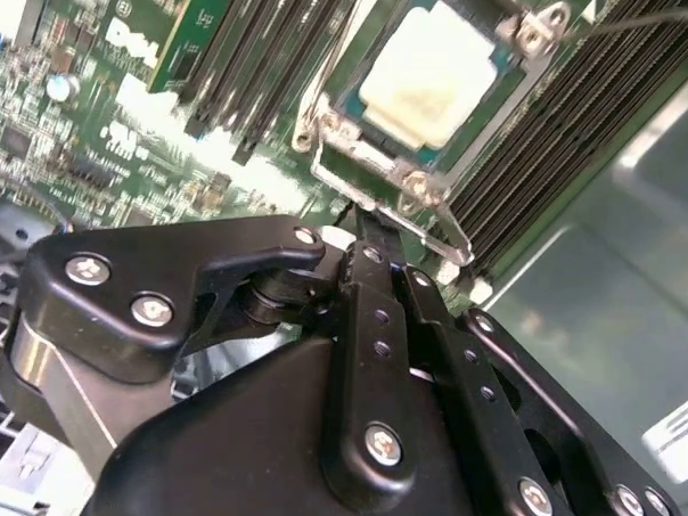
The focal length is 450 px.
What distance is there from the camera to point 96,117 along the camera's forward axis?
0.599ft

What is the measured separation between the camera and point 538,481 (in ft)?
0.231

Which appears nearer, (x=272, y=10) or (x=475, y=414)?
(x=475, y=414)

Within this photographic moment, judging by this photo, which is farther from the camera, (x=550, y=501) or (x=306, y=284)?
(x=306, y=284)

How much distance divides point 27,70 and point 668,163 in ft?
0.840

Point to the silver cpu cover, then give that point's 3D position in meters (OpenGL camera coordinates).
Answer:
(376, 156), at (0.014, 0.043, -0.190)

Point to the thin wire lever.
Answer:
[434,244]

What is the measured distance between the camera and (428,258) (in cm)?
20.8

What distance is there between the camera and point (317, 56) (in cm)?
17.3

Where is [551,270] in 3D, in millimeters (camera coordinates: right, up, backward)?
(93, -6, -204)

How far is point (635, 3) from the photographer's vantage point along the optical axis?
0.556 feet

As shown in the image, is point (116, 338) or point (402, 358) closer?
point (116, 338)

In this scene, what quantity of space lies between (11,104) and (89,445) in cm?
17.8

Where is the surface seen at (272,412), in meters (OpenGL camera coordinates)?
(-0.010, -0.023, -0.067)

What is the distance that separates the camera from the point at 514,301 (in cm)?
21.5

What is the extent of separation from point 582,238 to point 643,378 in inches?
2.76

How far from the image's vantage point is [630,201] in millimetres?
185

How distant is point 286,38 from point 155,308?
0.445 feet

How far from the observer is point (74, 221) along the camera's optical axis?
20.5cm
